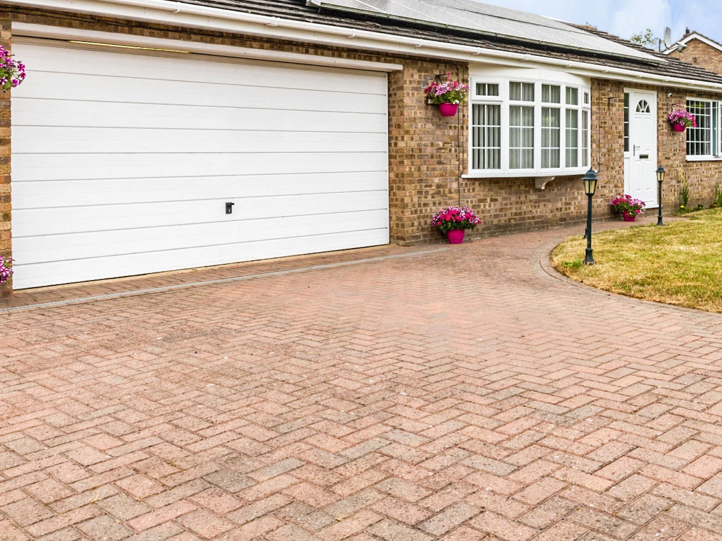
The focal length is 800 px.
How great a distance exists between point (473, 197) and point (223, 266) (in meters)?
4.00

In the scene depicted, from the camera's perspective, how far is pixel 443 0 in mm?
15506

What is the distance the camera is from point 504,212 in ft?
40.3

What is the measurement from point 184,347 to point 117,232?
3.33 meters

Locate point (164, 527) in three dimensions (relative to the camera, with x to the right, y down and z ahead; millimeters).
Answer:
(-683, 928, 3189)

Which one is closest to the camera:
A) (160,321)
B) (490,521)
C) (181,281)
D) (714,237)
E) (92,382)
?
(490,521)

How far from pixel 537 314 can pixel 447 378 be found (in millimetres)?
2029

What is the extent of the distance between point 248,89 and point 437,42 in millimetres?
2905

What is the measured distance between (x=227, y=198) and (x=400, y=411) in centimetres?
575

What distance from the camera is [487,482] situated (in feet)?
11.0

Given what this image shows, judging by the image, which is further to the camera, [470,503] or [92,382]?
[92,382]

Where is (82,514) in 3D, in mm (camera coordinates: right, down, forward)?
(-1019, 912, 3369)

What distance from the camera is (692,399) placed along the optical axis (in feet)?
14.0

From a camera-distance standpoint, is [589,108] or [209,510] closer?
[209,510]

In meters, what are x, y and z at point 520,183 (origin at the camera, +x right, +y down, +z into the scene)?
(2.58, -1.40, 12.46)

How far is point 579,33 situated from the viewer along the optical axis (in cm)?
1679

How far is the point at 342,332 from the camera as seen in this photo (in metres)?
6.15

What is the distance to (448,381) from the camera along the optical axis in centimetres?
480

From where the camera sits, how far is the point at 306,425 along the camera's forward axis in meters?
4.17

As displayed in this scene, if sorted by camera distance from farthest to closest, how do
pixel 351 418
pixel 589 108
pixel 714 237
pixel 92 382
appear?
1. pixel 589 108
2. pixel 714 237
3. pixel 92 382
4. pixel 351 418

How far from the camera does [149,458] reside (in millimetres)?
3884

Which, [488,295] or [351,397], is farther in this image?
[488,295]

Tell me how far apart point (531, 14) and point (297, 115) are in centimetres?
1070
